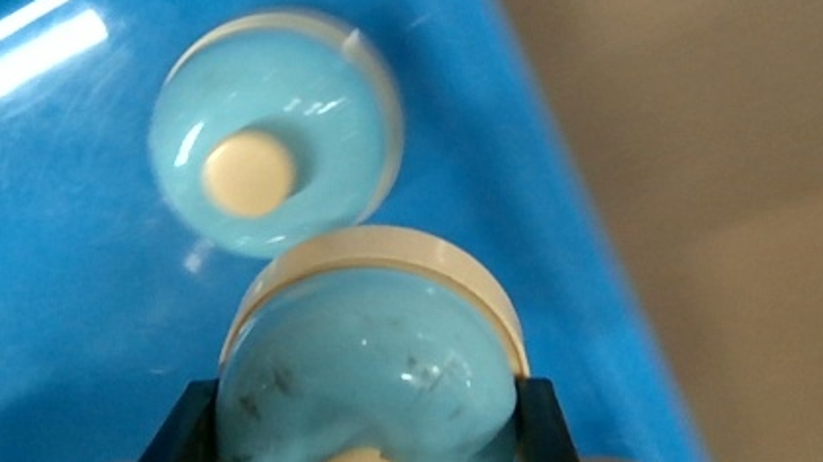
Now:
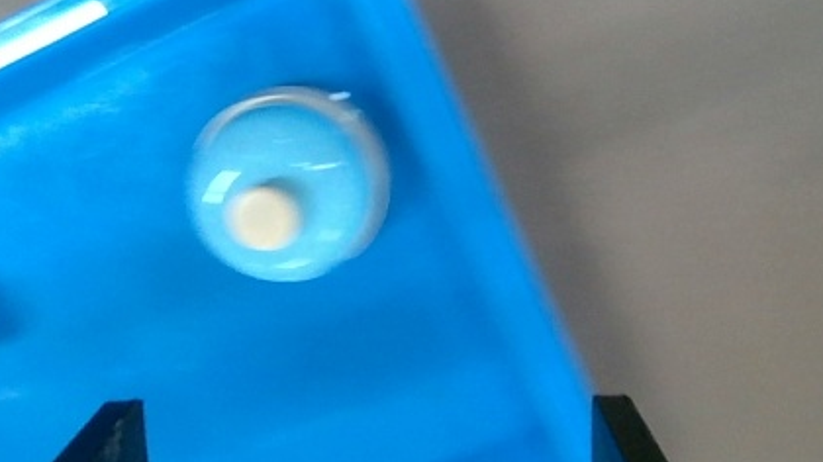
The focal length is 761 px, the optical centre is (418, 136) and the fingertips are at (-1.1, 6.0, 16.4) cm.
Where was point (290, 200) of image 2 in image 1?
[281, 151]
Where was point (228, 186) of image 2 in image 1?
[202, 138]
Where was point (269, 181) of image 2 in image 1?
[253, 125]
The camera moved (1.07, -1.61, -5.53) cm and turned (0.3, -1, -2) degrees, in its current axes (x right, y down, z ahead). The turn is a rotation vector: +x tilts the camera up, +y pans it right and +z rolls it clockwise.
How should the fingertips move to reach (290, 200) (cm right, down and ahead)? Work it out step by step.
Match in image 1: (281, 151)
Lens distortion: small
Corrected for the turn = (281, 151) rotated by (-0.3, 1, 2) degrees = (294, 150)
Parallax in y = 150 − 200 = -50 px
Pixels from centre = 150 − 136 = 14 px
Depth = (focal length × move down − pixels from centre × move ahead) ÷ parallax = (761 × (-1.61) − 14 × (-5.53)) ÷ (-50) = (-1225.21 − (-77.42)) ÷ (-50) = -1147.79 ÷ (-50) = 23.0 cm
Right of the camera = (x − centre x) × depth ÷ focal length = (290 − 418) × 23.0 ÷ 761 = -3.9 cm
Down from the camera = (y − centre y) × depth ÷ focal length = (200 − 136) × 23.0 ÷ 761 = 1.9 cm
Offset = (right, down, depth) − fingertips = (-3.9, 1.9, 23.0) − (-1.1, 6.0, 16.4) = (-2.8, -4.1, 6.6) cm
Would the fingertips close on that exact spot? no
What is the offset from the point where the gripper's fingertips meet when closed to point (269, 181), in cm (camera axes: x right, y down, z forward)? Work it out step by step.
Match in image 1: (253, 125)
Lens distortion: small
Corrected for the turn = (253, 125) rotated by (-0.3, 1, 2) degrees = (267, 124)
Parallax in y = 124 − 181 = -57 px
Pixels from centre = 124 − 136 = -12 px
Depth = (focal length × move down − pixels from centre × move ahead) ÷ parallax = (761 × (-1.61) − (-12) × (-5.53)) ÷ (-57) = (-1225.21 − 66.36) ÷ (-57) = -1291.57 ÷ (-57) = 22.7 cm
Right of the camera = (x − centre x) × depth ÷ focal length = (269 − 418) × 22.7 ÷ 761 = -4.4 cm
Down from the camera = (y − centre y) × depth ÷ focal length = (181 − 136) × 22.7 ÷ 761 = 1.3 cm
Offset = (right, down, depth) − fingertips = (-4.4, 1.3, 22.7) − (-1.1, 6.0, 16.4) = (-3.3, -4.7, 6.3) cm
Would the fingertips close on that exact spot? no
